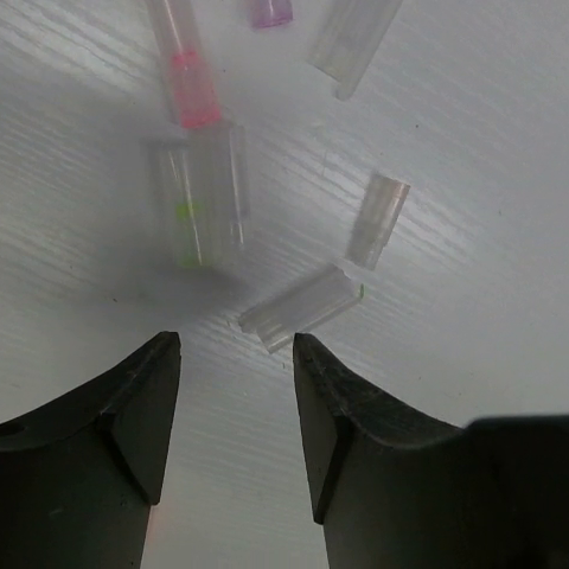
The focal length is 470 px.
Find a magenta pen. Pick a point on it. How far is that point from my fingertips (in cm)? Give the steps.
Where the fingertips would meet: pixel (235, 341), depth ≈ 14.9 cm
Magenta pen: pixel (180, 26), depth ≈ 13.5 cm
Forward = object depth − fingertip depth = 13.5 − 14.9 = -1.4 cm
Right of the fingertips ≈ -1.6 cm
Down from the fingertips ≈ -9.4 cm
Total distance = √(forward² + right² + down²) = √((-1.4)² + (-1.6)² + (-9.4)²) = 9.6 cm
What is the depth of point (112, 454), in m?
0.086
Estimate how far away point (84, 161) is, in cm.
14.4
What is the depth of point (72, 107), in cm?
13.8
